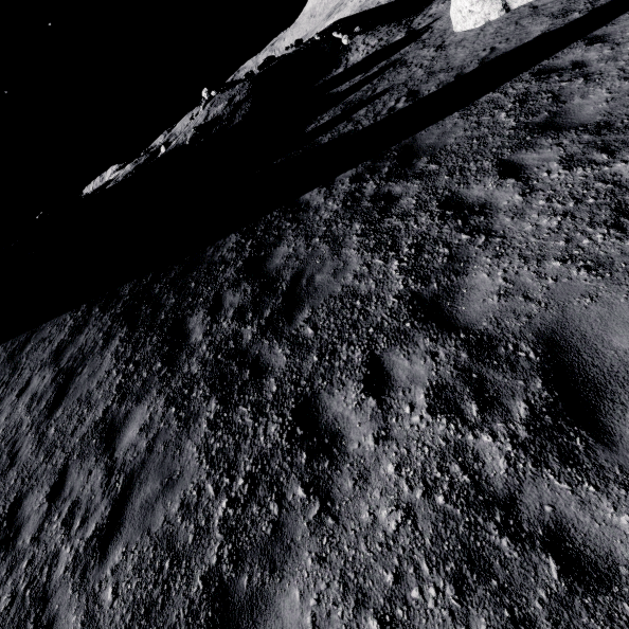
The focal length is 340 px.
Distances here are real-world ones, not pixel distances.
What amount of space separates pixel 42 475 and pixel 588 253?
9.16 metres

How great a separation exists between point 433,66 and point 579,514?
40.1 feet

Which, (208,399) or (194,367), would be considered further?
(194,367)

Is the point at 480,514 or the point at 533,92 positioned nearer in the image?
the point at 480,514

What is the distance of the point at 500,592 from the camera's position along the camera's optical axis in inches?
97.1

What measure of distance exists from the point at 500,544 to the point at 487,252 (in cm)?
343

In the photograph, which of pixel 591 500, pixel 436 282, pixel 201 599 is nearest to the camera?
pixel 591 500

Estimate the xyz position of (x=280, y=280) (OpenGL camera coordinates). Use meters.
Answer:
(-0.67, 0.66, -6.60)

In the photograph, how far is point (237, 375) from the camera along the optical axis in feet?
17.8

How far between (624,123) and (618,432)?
4712mm

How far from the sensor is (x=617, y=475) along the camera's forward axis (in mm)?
2551

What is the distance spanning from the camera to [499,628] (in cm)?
235

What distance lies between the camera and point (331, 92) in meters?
14.7

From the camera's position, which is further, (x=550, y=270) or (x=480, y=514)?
(x=550, y=270)

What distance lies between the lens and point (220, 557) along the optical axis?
368 cm

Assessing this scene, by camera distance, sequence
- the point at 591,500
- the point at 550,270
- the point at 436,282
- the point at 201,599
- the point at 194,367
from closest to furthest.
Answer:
the point at 591,500 < the point at 201,599 < the point at 550,270 < the point at 436,282 < the point at 194,367

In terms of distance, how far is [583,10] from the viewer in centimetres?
787

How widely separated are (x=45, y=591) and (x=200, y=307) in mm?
4942

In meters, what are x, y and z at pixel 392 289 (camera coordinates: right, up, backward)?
(1.16, 0.37, -5.03)

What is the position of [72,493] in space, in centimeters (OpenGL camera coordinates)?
(-398, -296, -556)

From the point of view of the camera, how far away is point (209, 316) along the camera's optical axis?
696cm

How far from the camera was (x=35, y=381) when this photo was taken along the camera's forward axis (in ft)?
28.1

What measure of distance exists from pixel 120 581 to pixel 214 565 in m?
1.41
